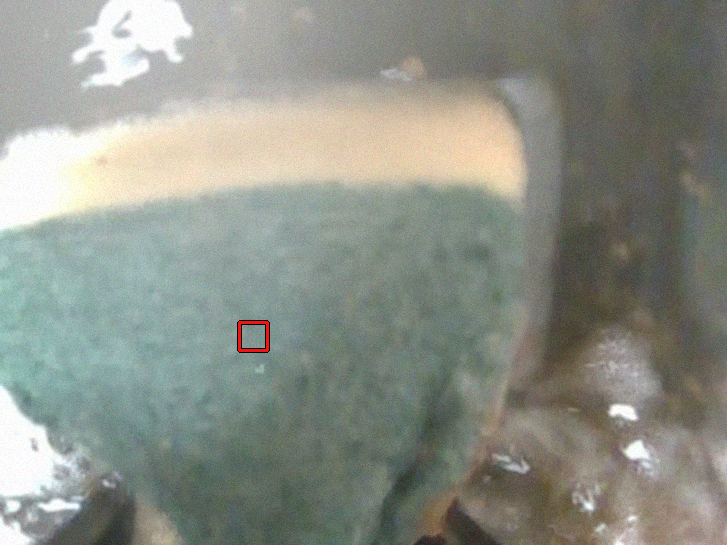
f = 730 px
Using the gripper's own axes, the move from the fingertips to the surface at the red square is 0.0 inches to the left, 1.4 inches up and 0.5 inches back.
